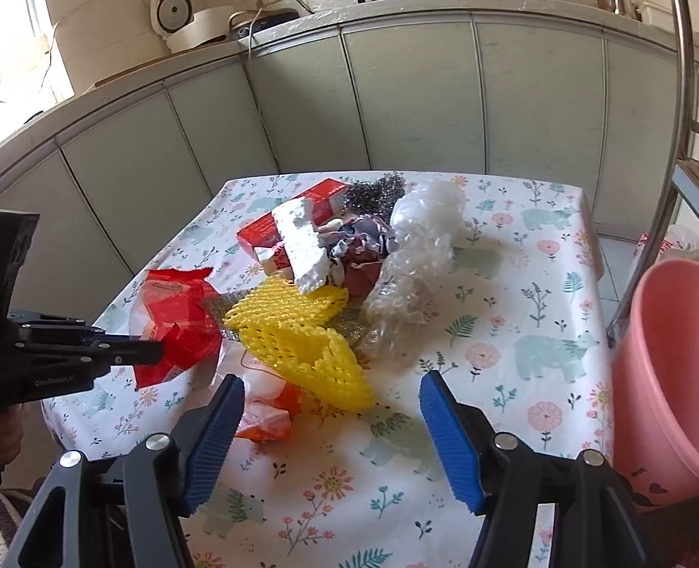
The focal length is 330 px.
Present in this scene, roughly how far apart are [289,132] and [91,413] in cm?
110.8

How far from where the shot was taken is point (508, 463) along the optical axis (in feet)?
0.21

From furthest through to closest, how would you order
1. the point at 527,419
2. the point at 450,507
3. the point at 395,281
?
1. the point at 395,281
2. the point at 527,419
3. the point at 450,507

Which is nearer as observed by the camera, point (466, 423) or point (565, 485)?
point (565, 485)

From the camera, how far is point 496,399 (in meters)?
0.18

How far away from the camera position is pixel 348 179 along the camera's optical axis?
41.5cm

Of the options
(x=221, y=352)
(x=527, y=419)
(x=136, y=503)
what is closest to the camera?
(x=136, y=503)

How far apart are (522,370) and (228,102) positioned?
110.4 cm

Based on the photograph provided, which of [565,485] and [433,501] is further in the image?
[433,501]

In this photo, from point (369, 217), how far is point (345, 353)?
5.11 inches

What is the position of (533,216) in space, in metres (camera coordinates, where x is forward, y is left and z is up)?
(0.299, -0.195, 0.072)

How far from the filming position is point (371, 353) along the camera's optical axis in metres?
0.21

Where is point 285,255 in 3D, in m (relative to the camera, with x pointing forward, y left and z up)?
(0.265, 0.053, 0.024)

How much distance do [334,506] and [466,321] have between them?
15.5 centimetres

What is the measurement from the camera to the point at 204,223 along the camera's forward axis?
1.429 ft

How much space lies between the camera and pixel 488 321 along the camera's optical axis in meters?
0.22

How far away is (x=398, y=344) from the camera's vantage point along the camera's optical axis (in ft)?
0.73

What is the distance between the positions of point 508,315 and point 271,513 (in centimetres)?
20.8

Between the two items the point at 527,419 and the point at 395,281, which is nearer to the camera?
the point at 527,419

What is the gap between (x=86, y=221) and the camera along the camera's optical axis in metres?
0.54

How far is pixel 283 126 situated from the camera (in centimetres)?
107.6

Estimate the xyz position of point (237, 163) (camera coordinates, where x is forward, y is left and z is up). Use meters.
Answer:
(1.003, 0.377, 0.411)

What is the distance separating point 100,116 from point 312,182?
0.59m
